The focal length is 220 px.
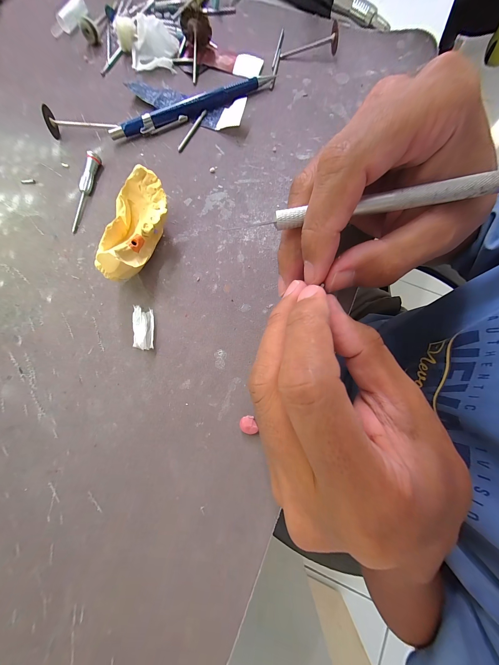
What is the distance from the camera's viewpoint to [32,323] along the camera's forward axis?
14.1 centimetres

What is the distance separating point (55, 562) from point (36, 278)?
16.8cm

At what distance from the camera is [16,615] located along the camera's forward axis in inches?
4.38

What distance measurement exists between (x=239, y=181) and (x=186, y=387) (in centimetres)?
15.3

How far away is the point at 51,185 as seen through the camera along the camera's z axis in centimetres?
16.1

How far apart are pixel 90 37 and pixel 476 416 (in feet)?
1.444

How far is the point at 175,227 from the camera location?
0.154 meters

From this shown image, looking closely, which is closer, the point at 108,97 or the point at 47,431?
the point at 47,431

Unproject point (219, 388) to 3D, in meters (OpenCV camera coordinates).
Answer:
(-0.019, 0.035, 0.134)

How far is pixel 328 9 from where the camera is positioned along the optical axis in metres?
0.187

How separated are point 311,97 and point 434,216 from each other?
0.166m

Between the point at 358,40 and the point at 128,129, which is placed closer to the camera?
the point at 128,129

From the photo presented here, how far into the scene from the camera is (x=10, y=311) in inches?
5.61

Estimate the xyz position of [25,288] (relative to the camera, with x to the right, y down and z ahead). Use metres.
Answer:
(-0.151, -0.030, 0.145)

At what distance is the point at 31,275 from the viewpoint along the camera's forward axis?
0.147 meters

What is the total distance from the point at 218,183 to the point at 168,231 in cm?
5.2

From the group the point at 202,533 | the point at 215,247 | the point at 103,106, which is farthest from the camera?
the point at 103,106

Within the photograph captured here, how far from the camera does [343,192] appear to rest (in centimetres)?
7.6

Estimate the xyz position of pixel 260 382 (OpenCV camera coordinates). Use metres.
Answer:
(0.004, 0.018, 0.079)

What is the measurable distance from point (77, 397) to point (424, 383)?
30.7cm

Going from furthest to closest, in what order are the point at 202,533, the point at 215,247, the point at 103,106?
1. the point at 103,106
2. the point at 215,247
3. the point at 202,533

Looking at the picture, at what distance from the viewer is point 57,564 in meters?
0.116

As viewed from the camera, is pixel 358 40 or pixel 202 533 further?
pixel 358 40
